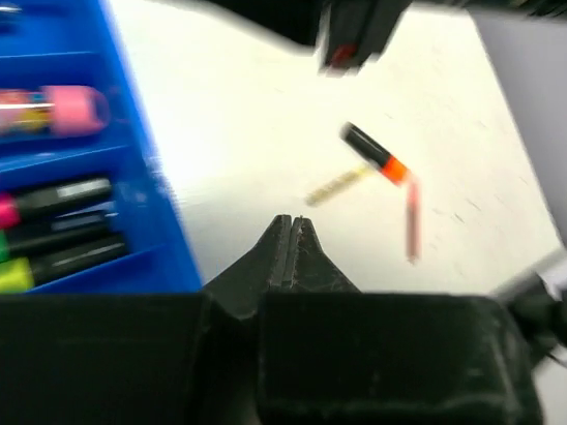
Seen from the camera, the pink-ended highlighter @ (24, 205) lies at a depth of 12 inches.
With respect to the fingers, the blue tray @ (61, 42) is located on the left.
To be level with the blue tray, the gripper must still advance 10 inches.
Compared with the jaws, the pink-ended highlighter @ (24, 205) is off to the left.
